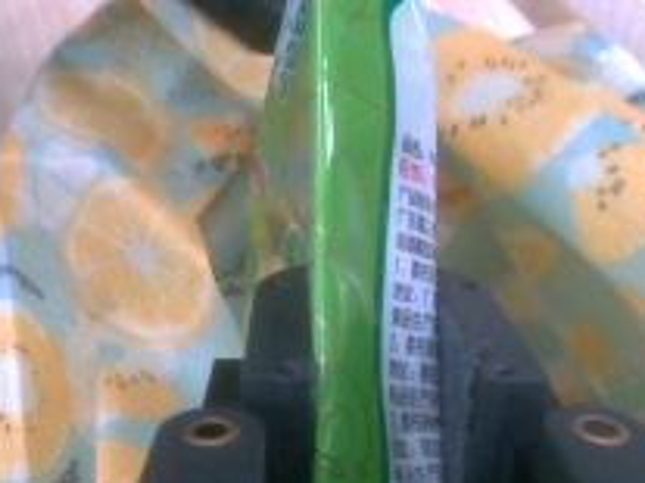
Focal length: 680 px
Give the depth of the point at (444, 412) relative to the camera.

8.6 centimeters

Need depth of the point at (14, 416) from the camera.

16.8 centimeters

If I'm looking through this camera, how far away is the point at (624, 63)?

20.7 centimeters

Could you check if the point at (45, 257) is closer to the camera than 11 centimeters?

no

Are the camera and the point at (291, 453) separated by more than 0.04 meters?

yes

